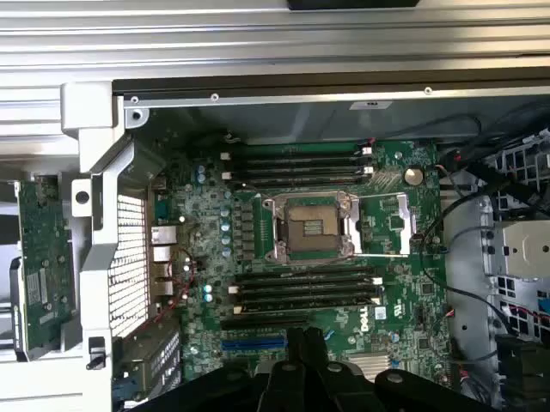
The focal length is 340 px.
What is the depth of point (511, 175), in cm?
34.7
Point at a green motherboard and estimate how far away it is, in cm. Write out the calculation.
Pixel: (298, 238)
Edges: (171, 267), (419, 263)
Apparent size = √((419 - 171)² + (267 - 263)²) = 248 px
Actual size ≈ 26.4 cm
Distance = focal length · actual size / apparent size = 340 · 26.4 / 248 = 36.2 cm
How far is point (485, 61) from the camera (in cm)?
39.9
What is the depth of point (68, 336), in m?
0.33
